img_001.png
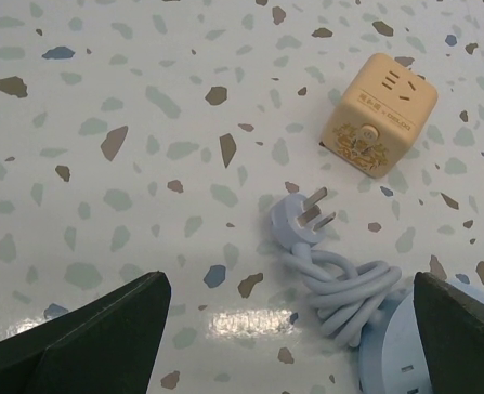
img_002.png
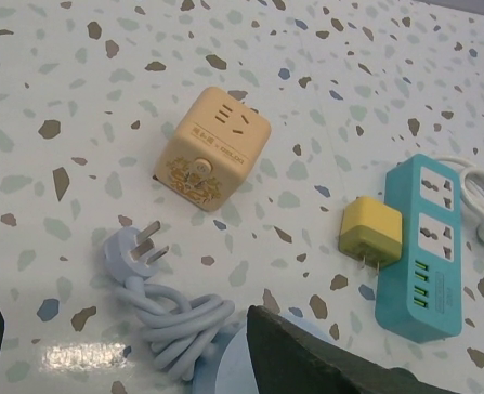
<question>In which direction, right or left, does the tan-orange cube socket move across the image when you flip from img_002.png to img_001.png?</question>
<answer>right</answer>
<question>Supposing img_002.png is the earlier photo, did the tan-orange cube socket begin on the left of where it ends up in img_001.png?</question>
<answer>yes</answer>
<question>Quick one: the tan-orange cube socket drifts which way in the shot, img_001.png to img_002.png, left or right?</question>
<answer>left</answer>
